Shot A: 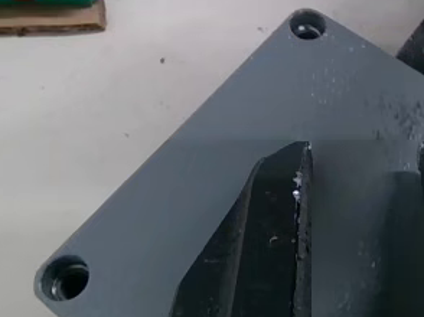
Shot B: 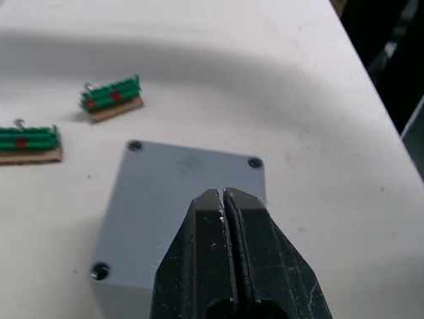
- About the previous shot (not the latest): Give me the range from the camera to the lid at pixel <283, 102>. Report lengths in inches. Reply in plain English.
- I'd say 4.4 in.
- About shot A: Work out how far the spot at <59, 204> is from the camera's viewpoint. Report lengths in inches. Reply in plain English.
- It's about 6.6 in away.
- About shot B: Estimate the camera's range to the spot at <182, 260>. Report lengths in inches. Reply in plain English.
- About 2.6 in from the camera.
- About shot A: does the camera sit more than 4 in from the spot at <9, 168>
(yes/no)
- yes
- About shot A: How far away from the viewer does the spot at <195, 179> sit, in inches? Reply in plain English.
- Around 4.2 in.
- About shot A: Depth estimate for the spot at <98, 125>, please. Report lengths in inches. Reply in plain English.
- Around 7.1 in.
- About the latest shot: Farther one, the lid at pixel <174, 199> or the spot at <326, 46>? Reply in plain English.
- The spot at <326, 46> lies farther out.
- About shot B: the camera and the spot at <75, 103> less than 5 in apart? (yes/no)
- no
